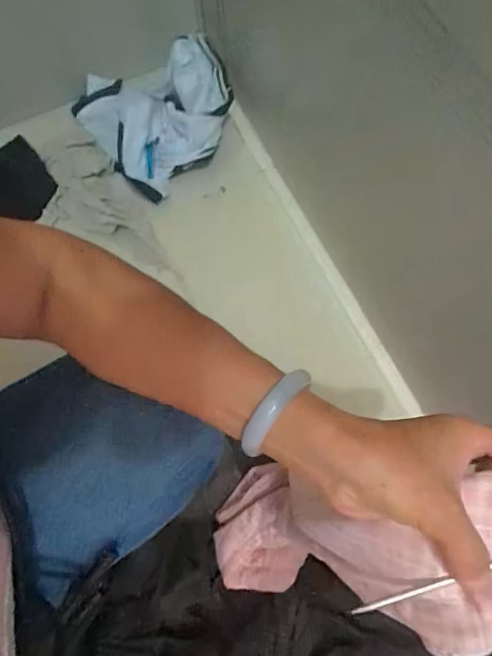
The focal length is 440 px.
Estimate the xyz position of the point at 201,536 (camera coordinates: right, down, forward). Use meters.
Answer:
(-0.056, 0.263, 0.551)

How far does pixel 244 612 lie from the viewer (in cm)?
52.4

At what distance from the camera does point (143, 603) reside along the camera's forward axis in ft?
1.636

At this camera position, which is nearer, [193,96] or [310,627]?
[310,627]

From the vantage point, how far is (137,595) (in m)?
0.501

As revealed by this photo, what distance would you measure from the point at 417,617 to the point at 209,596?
32.7cm

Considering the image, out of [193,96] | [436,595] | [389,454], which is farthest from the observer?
[193,96]

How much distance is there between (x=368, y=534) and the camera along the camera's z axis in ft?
0.887

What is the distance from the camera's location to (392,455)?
0.222 m

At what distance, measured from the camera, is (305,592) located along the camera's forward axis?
54.2cm

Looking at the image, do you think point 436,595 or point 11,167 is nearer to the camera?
point 436,595

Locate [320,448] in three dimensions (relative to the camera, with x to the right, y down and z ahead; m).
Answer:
(0.040, 0.064, 0.233)

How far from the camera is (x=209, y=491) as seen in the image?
0.580 metres

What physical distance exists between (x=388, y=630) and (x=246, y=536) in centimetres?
21.0

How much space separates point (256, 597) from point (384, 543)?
13.47 inches

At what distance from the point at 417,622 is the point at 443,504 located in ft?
0.329

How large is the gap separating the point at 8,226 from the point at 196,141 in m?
0.504

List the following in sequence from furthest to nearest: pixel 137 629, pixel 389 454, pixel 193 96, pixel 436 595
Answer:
pixel 193 96
pixel 137 629
pixel 436 595
pixel 389 454

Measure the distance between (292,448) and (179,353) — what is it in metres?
0.087

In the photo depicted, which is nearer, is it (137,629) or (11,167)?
(137,629)

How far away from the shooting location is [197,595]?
51.8cm

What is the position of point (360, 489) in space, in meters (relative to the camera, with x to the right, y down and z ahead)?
(0.059, 0.083, 0.226)

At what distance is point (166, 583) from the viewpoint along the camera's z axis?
51.6 cm
